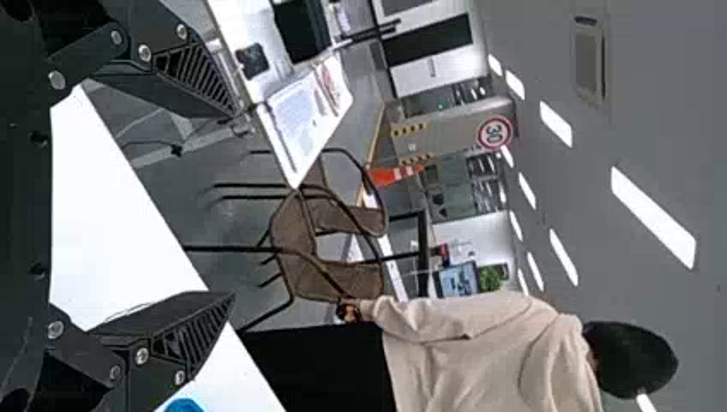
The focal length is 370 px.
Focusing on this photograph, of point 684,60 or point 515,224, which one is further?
point 515,224

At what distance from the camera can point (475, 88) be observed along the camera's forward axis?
8070 millimetres

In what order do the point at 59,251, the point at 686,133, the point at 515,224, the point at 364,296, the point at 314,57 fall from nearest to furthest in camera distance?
1. the point at 59,251
2. the point at 314,57
3. the point at 364,296
4. the point at 686,133
5. the point at 515,224

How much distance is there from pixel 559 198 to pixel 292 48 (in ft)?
18.016

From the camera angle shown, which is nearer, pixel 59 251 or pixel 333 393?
pixel 59 251

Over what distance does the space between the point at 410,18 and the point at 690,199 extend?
6644 mm

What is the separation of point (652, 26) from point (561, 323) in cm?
270.8

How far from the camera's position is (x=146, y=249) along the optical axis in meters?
0.496

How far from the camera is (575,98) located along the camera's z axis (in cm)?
428.8

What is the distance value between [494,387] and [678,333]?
3208 millimetres

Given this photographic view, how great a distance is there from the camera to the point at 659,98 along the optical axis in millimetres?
2705

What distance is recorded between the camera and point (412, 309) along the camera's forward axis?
1.148 m

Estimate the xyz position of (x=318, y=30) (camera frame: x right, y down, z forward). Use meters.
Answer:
(-0.158, -0.603, 1.275)

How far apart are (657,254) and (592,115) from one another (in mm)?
1548

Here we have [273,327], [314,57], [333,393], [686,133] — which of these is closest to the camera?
[333,393]

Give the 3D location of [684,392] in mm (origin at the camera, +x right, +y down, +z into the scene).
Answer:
(2831, 1657, 3250)

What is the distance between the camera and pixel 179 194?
167.4 centimetres

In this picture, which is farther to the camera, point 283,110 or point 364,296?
point 364,296

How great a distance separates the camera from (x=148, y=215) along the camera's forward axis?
0.510 meters

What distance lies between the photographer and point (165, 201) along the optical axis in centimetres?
158.7

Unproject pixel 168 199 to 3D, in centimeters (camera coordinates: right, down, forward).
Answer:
(-85.0, -2.0, 160.9)

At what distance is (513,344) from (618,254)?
3.827 metres

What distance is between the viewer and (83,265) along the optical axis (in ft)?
1.342
